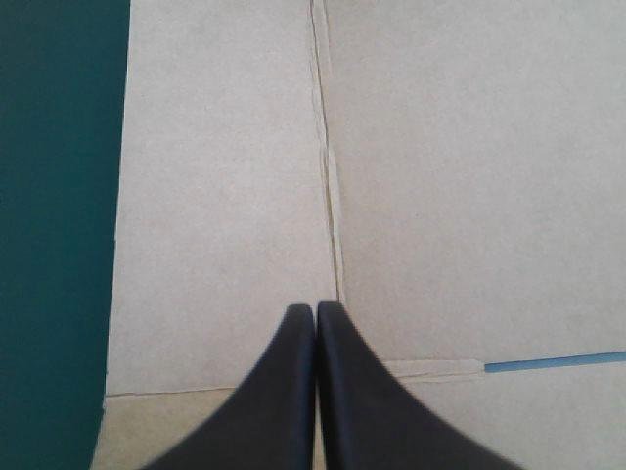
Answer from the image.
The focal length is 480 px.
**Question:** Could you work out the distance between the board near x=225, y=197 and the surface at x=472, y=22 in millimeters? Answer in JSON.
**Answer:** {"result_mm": 169}

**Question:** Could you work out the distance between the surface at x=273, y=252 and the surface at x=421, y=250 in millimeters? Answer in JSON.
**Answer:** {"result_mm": 74}

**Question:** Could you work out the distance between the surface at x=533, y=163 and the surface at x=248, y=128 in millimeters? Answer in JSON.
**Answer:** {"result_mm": 151}

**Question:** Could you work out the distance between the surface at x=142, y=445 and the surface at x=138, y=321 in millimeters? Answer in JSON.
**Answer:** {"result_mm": 58}

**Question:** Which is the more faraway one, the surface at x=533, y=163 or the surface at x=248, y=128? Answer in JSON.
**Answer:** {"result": "surface at x=248, y=128"}

